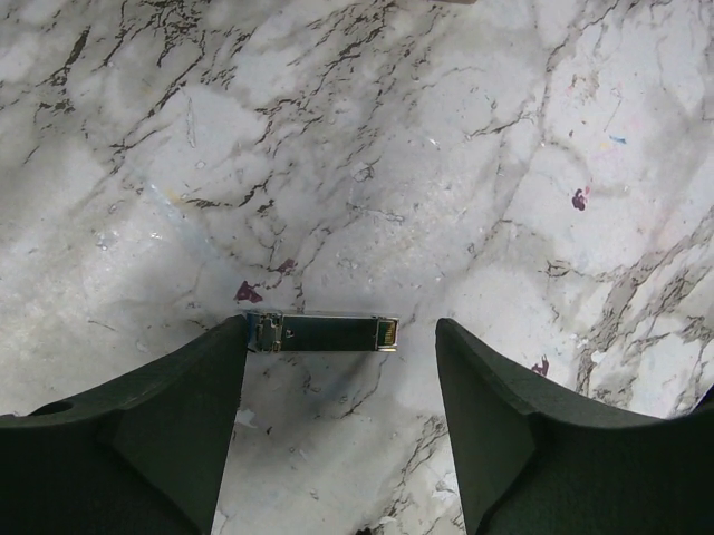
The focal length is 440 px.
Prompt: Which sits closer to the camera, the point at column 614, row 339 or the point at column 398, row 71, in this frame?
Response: point at column 398, row 71

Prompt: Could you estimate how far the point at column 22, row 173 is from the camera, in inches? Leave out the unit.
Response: 5.2

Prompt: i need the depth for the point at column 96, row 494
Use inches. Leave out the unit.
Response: 2.6

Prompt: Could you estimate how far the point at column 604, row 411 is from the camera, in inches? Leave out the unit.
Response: 2.9

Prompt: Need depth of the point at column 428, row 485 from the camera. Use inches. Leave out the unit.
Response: 7.4

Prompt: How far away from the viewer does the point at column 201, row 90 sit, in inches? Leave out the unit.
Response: 5.8

